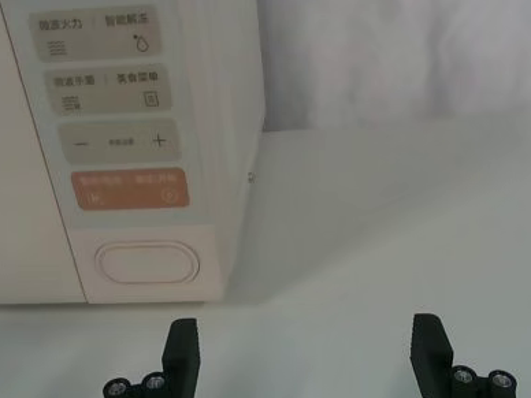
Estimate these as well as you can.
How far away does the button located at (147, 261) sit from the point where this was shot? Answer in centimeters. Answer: 29.0 centimeters
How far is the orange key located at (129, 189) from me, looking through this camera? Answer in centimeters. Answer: 27.0 centimeters
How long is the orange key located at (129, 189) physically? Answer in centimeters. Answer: 5.7 centimeters
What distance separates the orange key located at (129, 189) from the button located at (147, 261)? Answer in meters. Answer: 0.045 meters
